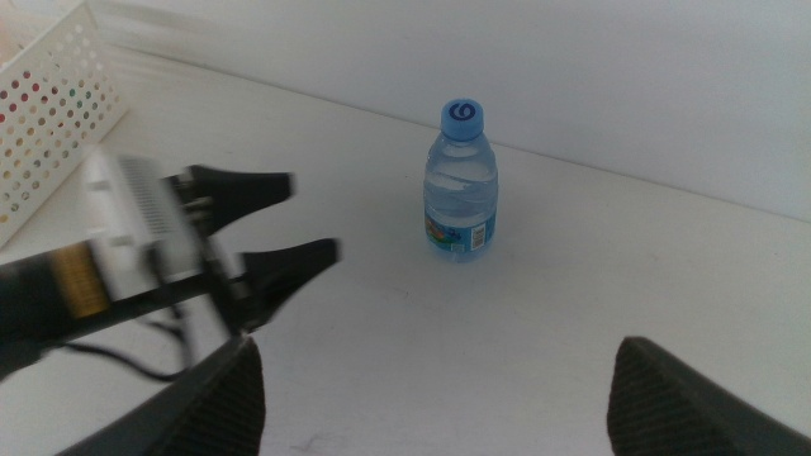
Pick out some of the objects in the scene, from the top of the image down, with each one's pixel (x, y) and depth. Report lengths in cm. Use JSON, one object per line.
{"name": "white perforated basket", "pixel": [60, 95], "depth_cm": 57.7}
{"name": "blue plastic water bottle", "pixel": [460, 183], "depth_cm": 44.6}

